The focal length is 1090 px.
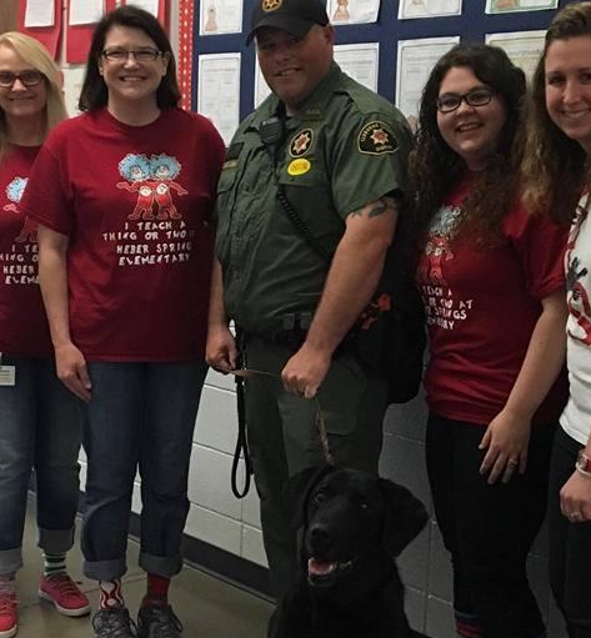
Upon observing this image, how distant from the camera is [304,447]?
91.2 inches

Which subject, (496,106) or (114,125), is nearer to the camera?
(496,106)

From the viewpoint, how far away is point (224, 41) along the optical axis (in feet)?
10.4

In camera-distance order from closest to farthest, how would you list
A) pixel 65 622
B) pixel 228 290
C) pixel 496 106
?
1. pixel 496 106
2. pixel 228 290
3. pixel 65 622

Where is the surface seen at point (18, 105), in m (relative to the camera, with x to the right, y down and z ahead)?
(-0.69, -0.53, 2.81)

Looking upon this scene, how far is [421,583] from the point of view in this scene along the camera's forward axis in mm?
2723

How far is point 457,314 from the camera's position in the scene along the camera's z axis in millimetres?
2186

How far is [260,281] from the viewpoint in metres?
2.36

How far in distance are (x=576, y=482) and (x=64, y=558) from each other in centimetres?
179

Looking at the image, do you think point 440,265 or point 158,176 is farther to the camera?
point 158,176

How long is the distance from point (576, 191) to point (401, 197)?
0.39 metres

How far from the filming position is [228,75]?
316 cm

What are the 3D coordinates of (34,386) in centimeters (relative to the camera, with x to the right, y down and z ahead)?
(-70, 18, 292)

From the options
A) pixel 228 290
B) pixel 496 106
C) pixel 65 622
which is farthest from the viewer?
pixel 65 622

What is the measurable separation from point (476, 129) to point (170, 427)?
1.12 metres

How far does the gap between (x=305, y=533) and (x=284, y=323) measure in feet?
1.74

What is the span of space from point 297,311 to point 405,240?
0.27 m

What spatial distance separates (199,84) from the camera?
326cm

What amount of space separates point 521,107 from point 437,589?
48.1 inches

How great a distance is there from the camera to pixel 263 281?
2.36m

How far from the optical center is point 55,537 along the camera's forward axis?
10.1 ft

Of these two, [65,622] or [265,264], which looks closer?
[265,264]

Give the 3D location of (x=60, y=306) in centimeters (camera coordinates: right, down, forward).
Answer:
(-56, -3, 265)
